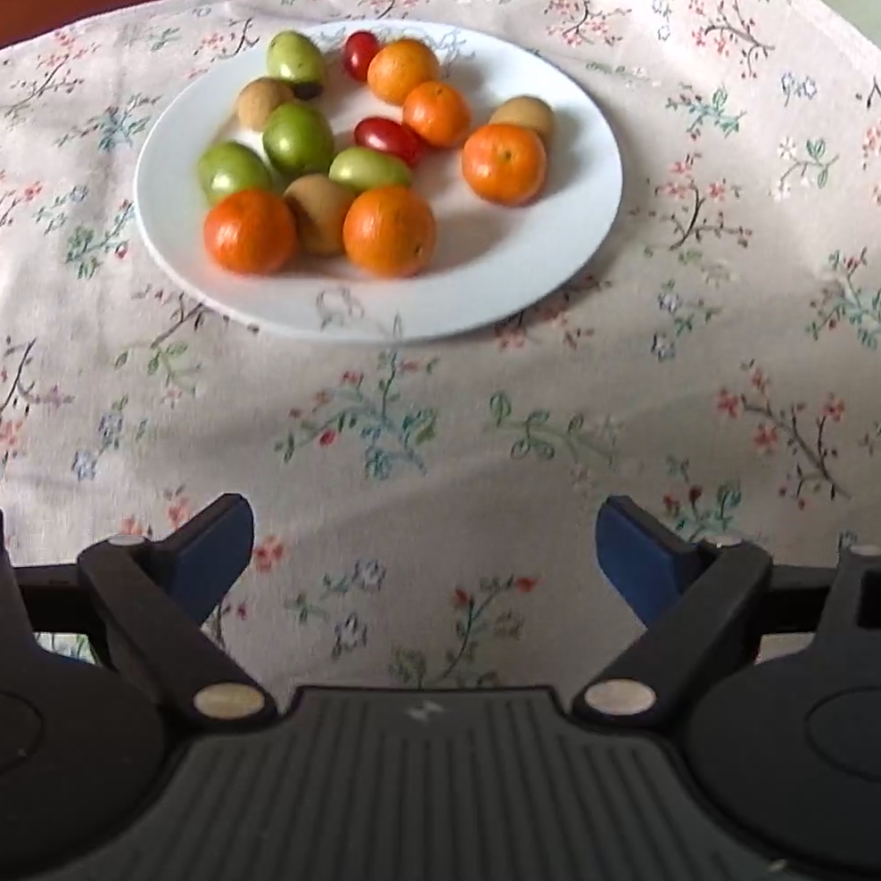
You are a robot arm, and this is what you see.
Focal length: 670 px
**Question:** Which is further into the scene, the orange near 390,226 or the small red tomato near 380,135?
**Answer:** the small red tomato

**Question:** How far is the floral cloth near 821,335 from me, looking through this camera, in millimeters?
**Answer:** ~229mm

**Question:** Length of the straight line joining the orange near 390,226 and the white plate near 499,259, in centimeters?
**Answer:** ~4.6cm

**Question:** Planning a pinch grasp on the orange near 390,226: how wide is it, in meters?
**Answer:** ~0.031m

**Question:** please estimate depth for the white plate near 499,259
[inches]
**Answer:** ~9.4in

